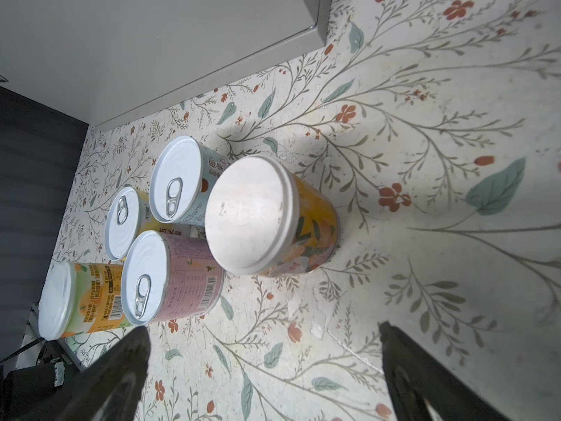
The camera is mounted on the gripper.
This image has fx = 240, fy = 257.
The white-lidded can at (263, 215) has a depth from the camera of 12.3 centimetres.
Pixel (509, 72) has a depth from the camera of 14.2 centimetres.
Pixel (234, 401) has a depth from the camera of 19.7 centimetres.
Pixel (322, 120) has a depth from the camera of 20.5 centimetres.
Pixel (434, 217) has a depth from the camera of 14.8 centimetres.
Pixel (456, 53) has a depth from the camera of 15.8 centimetres.
